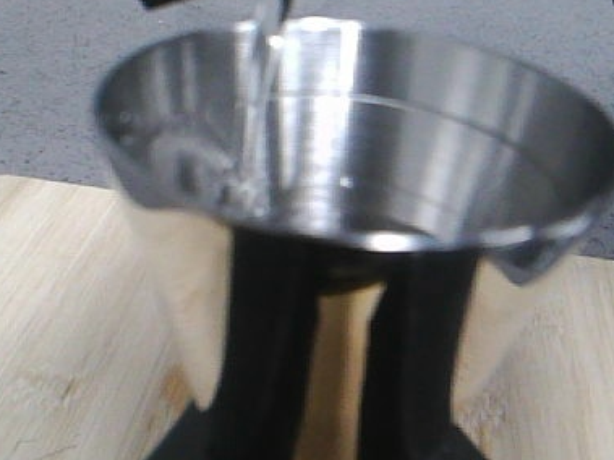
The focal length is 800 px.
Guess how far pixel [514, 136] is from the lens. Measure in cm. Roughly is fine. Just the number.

8

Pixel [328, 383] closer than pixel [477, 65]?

yes

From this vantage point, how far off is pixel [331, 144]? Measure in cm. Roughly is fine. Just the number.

9

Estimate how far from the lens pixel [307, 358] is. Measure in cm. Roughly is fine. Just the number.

6

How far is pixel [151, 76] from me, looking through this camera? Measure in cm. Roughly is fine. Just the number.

8

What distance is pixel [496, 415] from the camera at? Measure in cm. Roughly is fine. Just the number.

23

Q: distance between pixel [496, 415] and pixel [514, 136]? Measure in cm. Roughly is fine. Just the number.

16

